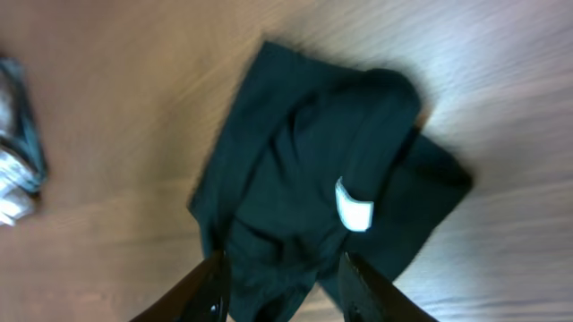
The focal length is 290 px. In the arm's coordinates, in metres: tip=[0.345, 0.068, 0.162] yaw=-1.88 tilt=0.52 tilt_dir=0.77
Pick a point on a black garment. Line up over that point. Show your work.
Black garment: at (319, 128)
Going straight down, the gripper lands at: (362, 182)
Gap right in the image: about -0.033 m
Gap up in the image: about 0.036 m
Image right, in the arm's axes = (cos(yaw), sin(yaw)) = (cos(-1.88), sin(-1.88)) = (-0.304, -0.953)
Image up, in the arm's axes = (-sin(yaw), cos(yaw)) = (0.953, -0.304)
Move = gap right * image right + gap up * image up = -0.033 * (-0.304, -0.953) + 0.036 * (0.953, -0.304) = (0.044, 0.021) m
Target = tip + move = (0.345, 0.068) + (0.044, 0.021) = (0.389, 0.089) m
Length of the move = sqrt(0.044^2 + 0.021^2) = 0.049 m
Lined up already (within 0.02 m)? 0.049 >= 0.02, so no
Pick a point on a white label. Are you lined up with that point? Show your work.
White label: at (354, 210)
Going straight down, the gripper lands at: (362, 182)
Gap right in the image: about -0.004 m
Gap up in the image: about -0.021 m
Image right, in the arm's axes = (cos(yaw), sin(yaw)) = (cos(-1.88), sin(-1.88)) = (-0.304, -0.953)
Image up, in the arm's axes = (-sin(yaw), cos(yaw)) = (0.953, -0.304)
Move = gap right * image right + gap up * image up = -0.004 * (-0.304, -0.953) + (-0.021) * (0.953, -0.304) = (-0.019, 0.010) m
Target = tip + move = (0.345, 0.068) + (-0.019, 0.010) = (0.326, 0.078) m
Length of the move = sqrt((-0.019)^2 + 0.010^2) = 0.021 m
Lined up (within 0.02 m)? 0.021 >= 0.02, so no
